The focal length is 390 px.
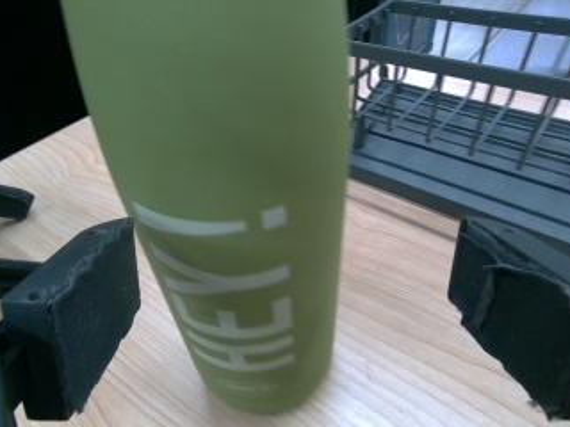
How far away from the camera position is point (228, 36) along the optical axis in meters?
0.07

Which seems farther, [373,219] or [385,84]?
[385,84]

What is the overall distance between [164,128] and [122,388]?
0.17 m

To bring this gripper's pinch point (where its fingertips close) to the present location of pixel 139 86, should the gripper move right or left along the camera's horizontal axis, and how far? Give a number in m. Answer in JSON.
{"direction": "left", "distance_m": 0.031}

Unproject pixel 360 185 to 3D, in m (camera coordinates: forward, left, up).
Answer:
(0.304, -0.058, 0.021)

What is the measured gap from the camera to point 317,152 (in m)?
0.09

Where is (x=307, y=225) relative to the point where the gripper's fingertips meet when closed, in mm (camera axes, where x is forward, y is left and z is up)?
(-11, -4, 3)

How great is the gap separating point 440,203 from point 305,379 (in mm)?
165

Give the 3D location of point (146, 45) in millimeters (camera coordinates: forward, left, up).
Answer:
(70, 26, 31)

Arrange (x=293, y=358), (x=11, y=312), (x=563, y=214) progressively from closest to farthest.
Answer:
(x=11, y=312) → (x=293, y=358) → (x=563, y=214)

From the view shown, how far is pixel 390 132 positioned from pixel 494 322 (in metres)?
0.25

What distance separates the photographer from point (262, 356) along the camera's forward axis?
13.7 cm

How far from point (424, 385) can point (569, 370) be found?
0.14 m

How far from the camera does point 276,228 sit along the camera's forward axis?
97 mm

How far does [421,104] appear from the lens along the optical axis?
0.33m

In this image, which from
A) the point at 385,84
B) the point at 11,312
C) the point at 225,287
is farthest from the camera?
the point at 385,84

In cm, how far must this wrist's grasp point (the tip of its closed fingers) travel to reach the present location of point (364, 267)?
14.3

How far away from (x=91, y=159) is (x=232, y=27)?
13.28 inches

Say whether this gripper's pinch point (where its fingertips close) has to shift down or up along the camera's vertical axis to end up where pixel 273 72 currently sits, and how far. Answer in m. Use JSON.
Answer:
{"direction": "up", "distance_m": 0.034}

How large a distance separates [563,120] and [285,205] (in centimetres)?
31.6

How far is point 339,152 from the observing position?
100 mm

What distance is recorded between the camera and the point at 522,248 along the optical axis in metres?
0.08

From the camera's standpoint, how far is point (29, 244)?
27.7 cm

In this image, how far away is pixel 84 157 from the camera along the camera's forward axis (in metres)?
0.36

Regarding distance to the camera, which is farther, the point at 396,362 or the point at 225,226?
the point at 396,362

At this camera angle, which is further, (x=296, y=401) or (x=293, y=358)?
(x=296, y=401)

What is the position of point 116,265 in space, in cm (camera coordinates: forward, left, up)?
(8.2, 3.6, -1.1)
